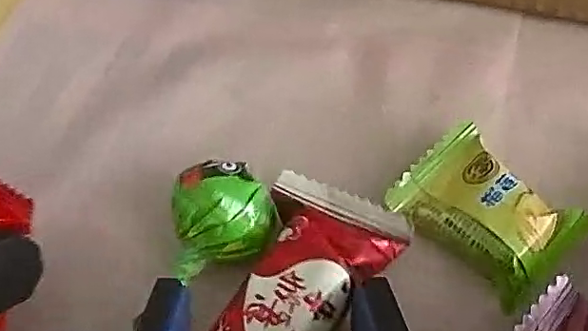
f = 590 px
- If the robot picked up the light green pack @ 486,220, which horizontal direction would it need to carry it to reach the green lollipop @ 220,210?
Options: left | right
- left
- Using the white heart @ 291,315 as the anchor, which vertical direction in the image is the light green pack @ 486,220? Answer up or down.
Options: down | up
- up
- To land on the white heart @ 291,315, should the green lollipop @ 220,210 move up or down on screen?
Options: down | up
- down
